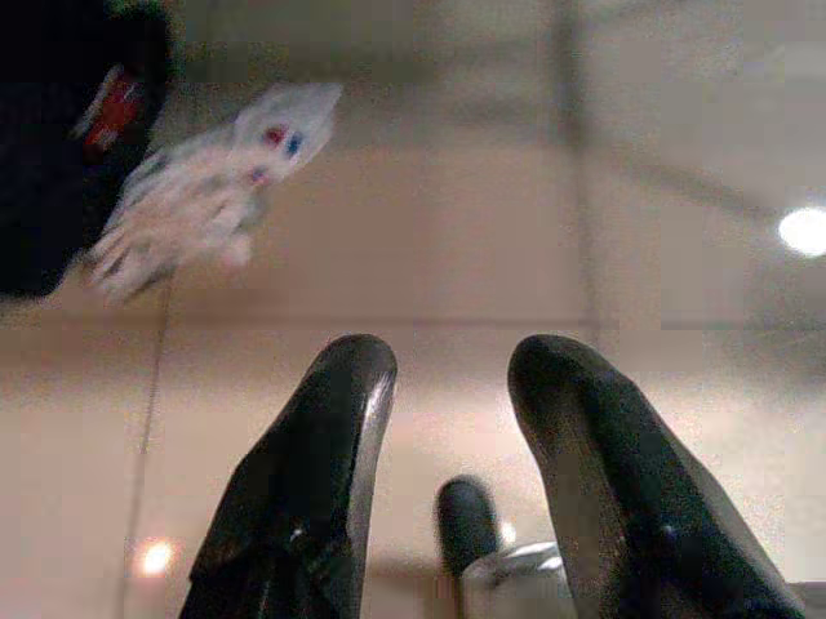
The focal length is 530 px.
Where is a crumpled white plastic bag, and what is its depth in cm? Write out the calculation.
Location: (207, 182)
Edges: (89, 272), (332, 133)
Apparent size = sqrt((332 - 89)^2 + (272 - 133)^2) = 280 px
Physical size ≈ 34.8 cm
Distance = focal length * physical size / apparent size = 530 * 34.8 / 280 = 65.9 cm
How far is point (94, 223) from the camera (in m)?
0.617
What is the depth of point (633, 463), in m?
0.063
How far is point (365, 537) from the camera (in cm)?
7.0
